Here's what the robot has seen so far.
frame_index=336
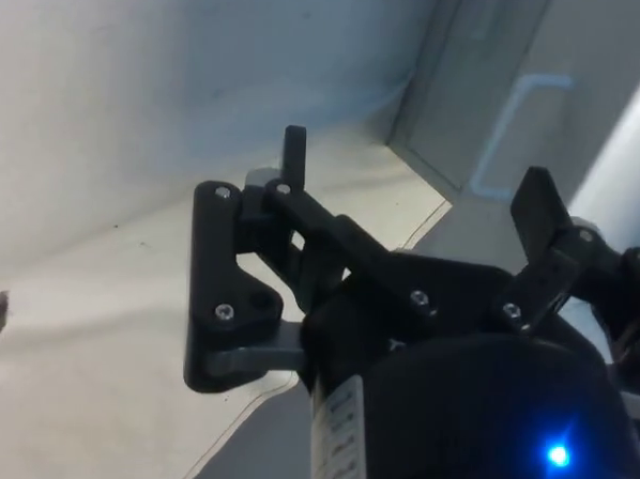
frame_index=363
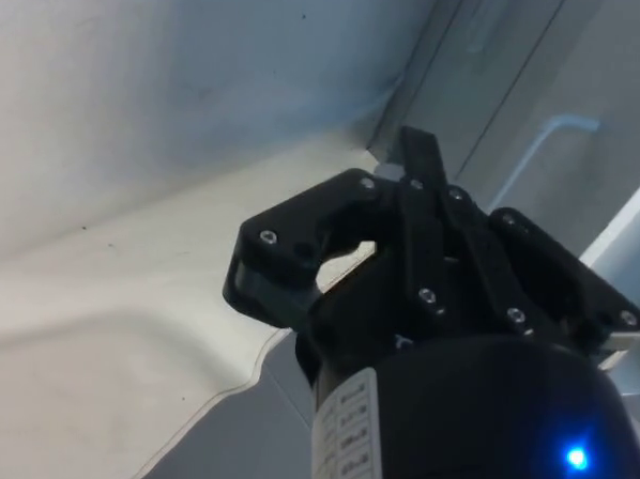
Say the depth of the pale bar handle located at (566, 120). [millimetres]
About 459 mm
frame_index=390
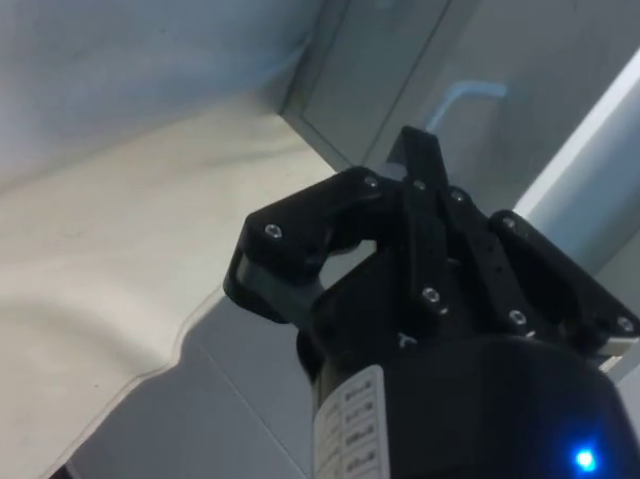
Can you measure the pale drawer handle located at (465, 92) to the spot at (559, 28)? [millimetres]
About 76 mm
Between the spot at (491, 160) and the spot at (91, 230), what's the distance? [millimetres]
About 312 mm
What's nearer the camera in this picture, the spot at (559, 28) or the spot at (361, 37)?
The spot at (559, 28)
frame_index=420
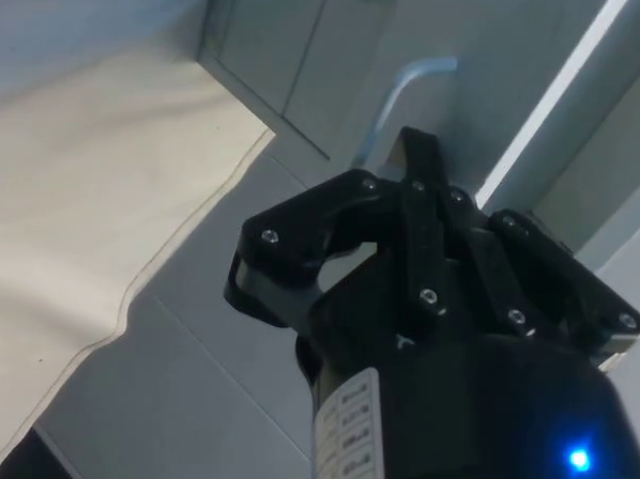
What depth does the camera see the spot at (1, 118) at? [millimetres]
About 440 mm
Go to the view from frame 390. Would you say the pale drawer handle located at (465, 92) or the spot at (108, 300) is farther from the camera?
The spot at (108, 300)
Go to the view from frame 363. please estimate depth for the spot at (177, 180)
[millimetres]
About 494 mm
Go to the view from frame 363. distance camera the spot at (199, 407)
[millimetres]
About 807 mm
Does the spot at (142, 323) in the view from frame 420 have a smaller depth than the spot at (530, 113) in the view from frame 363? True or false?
False
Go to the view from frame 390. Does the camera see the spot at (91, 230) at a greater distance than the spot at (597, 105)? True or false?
True
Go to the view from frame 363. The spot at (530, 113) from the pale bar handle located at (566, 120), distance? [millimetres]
About 31 mm
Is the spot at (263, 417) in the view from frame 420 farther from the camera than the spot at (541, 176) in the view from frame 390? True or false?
True
